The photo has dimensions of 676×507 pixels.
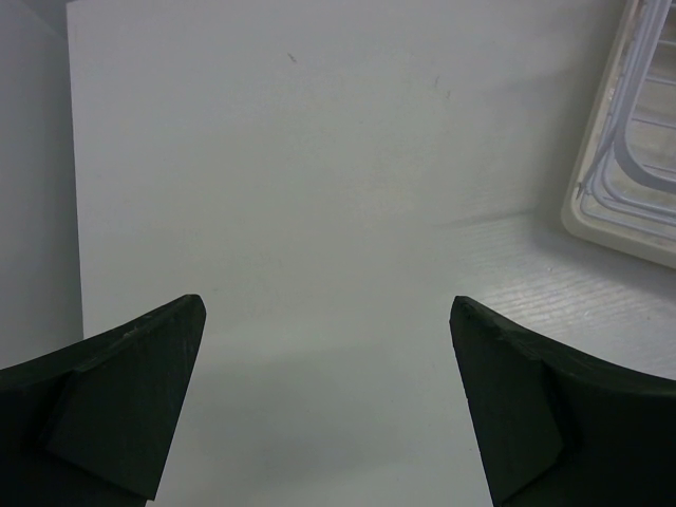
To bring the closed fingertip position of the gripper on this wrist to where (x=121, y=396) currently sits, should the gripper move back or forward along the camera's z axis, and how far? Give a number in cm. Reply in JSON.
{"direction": "back", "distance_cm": 5.4}

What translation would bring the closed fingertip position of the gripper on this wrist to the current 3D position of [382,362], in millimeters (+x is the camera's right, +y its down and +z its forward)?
(37, 61, 159)

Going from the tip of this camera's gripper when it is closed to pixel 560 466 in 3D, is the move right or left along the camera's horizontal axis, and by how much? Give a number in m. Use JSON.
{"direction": "right", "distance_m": 0.047}

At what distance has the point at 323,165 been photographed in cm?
35.0

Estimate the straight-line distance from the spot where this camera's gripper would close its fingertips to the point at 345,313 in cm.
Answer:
17.4

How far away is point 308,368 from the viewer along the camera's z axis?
0.317m

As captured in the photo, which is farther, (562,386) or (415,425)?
(415,425)

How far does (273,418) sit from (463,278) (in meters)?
0.180

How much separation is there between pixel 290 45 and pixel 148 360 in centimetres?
35.3

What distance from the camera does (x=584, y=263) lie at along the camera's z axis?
299mm

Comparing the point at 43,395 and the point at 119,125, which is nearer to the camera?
the point at 43,395

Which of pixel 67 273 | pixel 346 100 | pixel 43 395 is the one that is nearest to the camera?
pixel 43 395

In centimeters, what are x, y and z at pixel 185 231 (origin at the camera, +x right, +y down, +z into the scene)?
(-13.6, -2.4, 36.0)

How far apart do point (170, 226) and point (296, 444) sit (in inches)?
8.34

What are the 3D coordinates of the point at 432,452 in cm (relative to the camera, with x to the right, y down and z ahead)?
(6.5, 13.7, 29.0)

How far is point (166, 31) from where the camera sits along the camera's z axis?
0.409 metres

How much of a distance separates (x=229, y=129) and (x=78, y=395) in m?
0.331

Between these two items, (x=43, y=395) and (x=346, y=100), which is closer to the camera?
(x=43, y=395)

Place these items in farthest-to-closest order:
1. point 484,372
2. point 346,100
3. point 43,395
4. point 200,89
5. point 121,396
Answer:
point 200,89 → point 346,100 → point 484,372 → point 121,396 → point 43,395

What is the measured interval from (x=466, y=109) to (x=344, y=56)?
0.119m

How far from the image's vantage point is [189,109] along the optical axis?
385 millimetres

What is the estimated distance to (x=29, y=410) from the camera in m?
0.067

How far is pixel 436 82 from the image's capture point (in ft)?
1.143

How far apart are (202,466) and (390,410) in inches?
5.98

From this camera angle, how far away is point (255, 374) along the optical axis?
323 millimetres

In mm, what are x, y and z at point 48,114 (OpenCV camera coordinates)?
(-357, -176, 497)

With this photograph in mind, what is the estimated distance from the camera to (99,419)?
0.087 m
